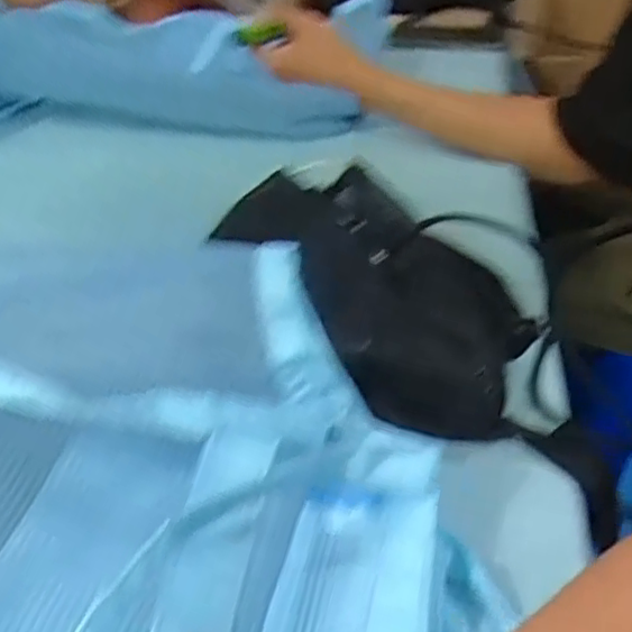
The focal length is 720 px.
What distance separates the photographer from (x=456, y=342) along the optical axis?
1.325ft

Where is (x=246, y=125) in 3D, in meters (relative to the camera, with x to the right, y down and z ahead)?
(-0.069, -0.191, 0.725)

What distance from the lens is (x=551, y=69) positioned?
1100 millimetres

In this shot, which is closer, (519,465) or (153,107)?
(519,465)

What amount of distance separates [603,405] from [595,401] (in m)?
0.011

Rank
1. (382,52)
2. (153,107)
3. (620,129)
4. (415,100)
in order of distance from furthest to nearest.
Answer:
(382,52)
(153,107)
(415,100)
(620,129)

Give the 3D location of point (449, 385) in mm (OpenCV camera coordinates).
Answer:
(75, 39, 397)

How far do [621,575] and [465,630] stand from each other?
7.4 centimetres

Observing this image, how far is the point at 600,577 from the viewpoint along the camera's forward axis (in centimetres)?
27.6

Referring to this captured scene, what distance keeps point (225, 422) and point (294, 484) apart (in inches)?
1.80

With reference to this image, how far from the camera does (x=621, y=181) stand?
62.4 centimetres

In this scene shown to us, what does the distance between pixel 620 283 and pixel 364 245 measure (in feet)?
1.205

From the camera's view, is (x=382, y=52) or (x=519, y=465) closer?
(x=519, y=465)

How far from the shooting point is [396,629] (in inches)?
11.84

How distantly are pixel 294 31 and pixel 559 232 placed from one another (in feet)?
1.155

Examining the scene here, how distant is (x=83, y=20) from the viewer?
93.9 cm

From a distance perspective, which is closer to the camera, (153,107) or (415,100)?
(415,100)

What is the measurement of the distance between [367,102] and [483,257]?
0.273 m

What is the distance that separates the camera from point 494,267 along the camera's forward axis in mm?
498

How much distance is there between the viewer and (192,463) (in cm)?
33.0

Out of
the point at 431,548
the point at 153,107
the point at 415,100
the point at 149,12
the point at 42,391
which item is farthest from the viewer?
the point at 149,12

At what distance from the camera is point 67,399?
355 mm

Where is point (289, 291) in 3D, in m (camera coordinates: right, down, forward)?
(-0.015, -0.014, 0.394)
